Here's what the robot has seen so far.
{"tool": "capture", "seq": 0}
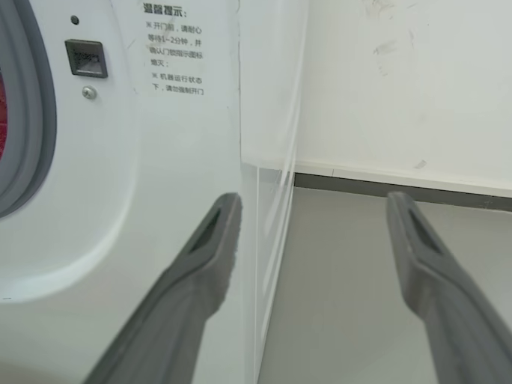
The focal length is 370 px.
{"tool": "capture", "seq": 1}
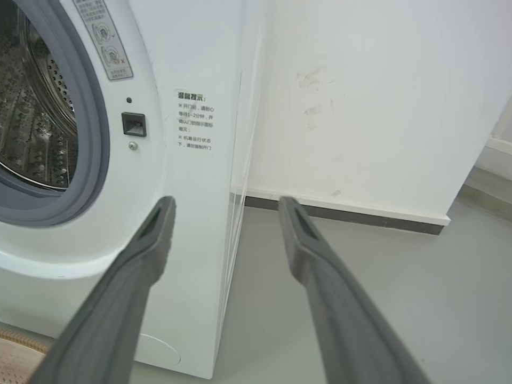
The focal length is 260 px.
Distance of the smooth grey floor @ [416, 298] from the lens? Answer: Around 731 mm
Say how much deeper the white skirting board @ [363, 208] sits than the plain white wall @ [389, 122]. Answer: Around 140 mm
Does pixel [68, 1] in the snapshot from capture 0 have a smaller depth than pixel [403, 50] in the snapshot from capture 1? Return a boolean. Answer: True
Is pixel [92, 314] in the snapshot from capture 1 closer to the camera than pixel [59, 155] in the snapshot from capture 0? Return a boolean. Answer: True
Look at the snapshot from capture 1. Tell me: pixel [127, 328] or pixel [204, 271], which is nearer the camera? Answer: Pixel [127, 328]
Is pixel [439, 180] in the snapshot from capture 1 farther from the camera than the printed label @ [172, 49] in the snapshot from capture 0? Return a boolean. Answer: True
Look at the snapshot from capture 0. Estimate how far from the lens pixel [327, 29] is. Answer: Around 742 mm
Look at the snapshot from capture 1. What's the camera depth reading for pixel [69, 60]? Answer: Around 209 mm
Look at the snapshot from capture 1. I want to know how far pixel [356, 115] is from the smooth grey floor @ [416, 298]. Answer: Around 523 mm
